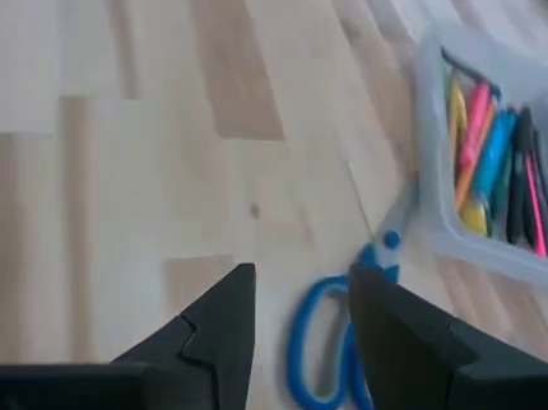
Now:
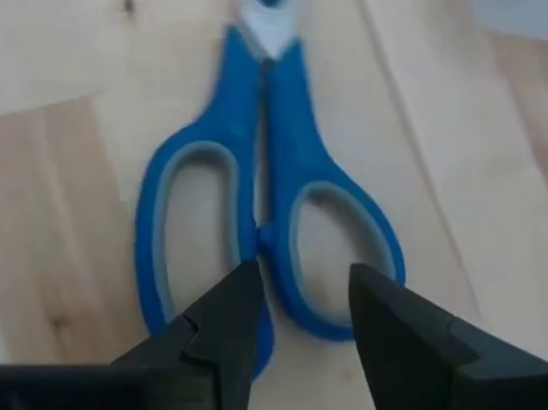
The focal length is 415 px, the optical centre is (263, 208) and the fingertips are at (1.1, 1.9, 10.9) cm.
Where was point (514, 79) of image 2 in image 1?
[445, 279]
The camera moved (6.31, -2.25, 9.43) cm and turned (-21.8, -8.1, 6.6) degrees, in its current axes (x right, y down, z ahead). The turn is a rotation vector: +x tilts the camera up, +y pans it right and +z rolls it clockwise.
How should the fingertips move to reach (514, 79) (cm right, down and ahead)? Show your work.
Match in image 1: (445, 279)
Lens distortion: small
Without the rotation = (445, 279) rotated by (21.8, 8.1, -6.6) degrees = (523, 91)
Shift in y = 91 - 79 = 12 px
Pixels from centre = 91 - 208 = -117 px
Depth = (focal length * move down - pixels from centre * move ahead) / shift = (415 * (-2.25) - (-117) * 9.43) / 12 = (-933.75 - (-1103.31)) / 12 = 169.56 / 12 = 14.1 cm
Right of the camera = (x - centre x) * depth / focal length = (514 - 263) * 14.1 / 415 = 8.5 cm
Down from the camera = (y - centre y) * depth / focal length = (79 - 208) * 14.1 / 415 = -4.4 cm
Offset = (right, down, depth) - fingertips = (8.5, -4.4, 14.1) - (1.1, 1.9, 10.9) = (7.4, -6.3, 3.2) cm
Would closing now pinch that exact spot? no
